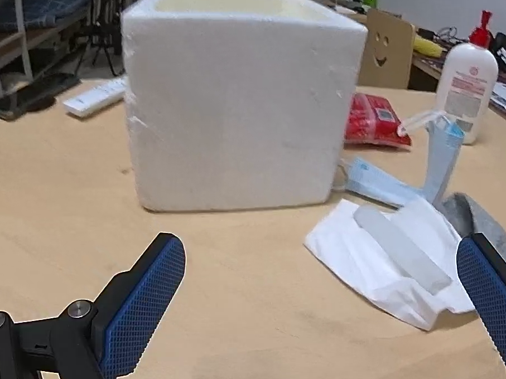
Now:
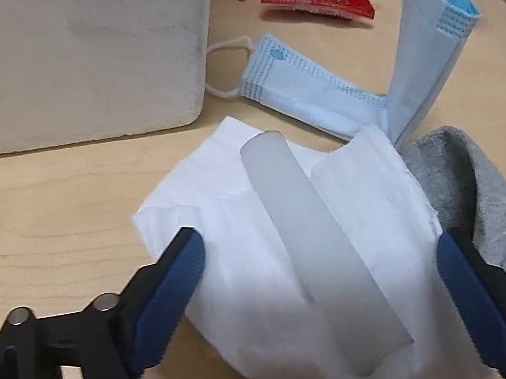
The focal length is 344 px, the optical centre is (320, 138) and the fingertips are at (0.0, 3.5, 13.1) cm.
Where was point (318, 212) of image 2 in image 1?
[398, 234]
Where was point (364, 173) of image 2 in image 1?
[417, 216]
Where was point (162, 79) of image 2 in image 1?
[315, 175]
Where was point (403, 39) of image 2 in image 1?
[430, 155]
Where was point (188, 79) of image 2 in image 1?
[329, 176]
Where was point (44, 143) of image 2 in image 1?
[235, 206]
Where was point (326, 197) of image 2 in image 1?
[400, 228]
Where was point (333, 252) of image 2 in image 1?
[407, 248]
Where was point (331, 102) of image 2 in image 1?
[396, 191]
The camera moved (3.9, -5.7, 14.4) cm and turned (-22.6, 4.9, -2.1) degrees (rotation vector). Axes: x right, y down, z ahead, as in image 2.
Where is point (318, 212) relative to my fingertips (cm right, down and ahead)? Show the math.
In image 1: (398, 234)
Lens distortion: too large to triangulate
Estimated depth ≈ 13.2 cm
Right of the camera = (x - centre x) * depth / focal length = (318 - 320) * 13.2 / 344 = -0.1 cm
Down from the camera = (y - centre y) * depth / focal length = (212 - 138) * 13.2 / 344 = 2.8 cm
Offset = (right, down, depth) - fingertips = (-0.1, 2.8, 13.2) - (0.0, 3.5, 13.1) = (-0.1, -0.7, 0.1) cm
Between the fingers? yes
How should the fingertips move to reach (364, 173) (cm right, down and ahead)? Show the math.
In image 1: (417, 216)
Lens distortion: too large to triangulate
Estimated depth ≈ 13.8 cm
Right of the camera = (x - centre x) * depth / focal length = (364 - 320) * 13.8 / 344 = 1.8 cm
Down from the camera = (y - centre y) * depth / focal length = (173 - 138) * 13.8 / 344 = 1.4 cm
Offset = (right, down, depth) - fingertips = (1.8, 1.4, 13.8) - (0.0, 3.5, 13.1) = (1.8, -2.1, 0.7) cm
Between the fingers? no
